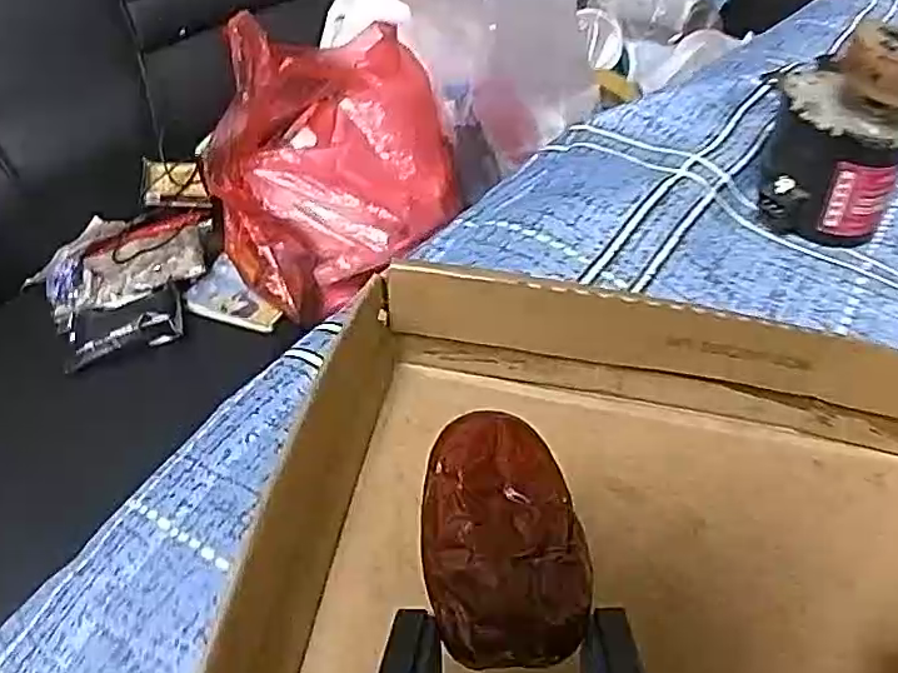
<question>Within the camera frame, is the dark red date situated up or down from the cardboard tray at (708, 358)?
A. down
B. up</question>
<answer>A</answer>
<question>With an aperture of 50 millimeters, is the gripper too narrow for the dark red date?
A. No
B. Yes</question>
<answer>A</answer>
<question>Taking the dark red date as the fixed target, in which direction, right or left, must the cardboard tray at (708, 358) travel within the frame?
A. right
B. left</question>
<answer>B</answer>
<question>If the robot picked up the dark red date and carried it to the cardboard tray at (708, 358), would that object end up farther from the camera or closer to it than where it started?
A. closer
B. farther</question>
<answer>B</answer>
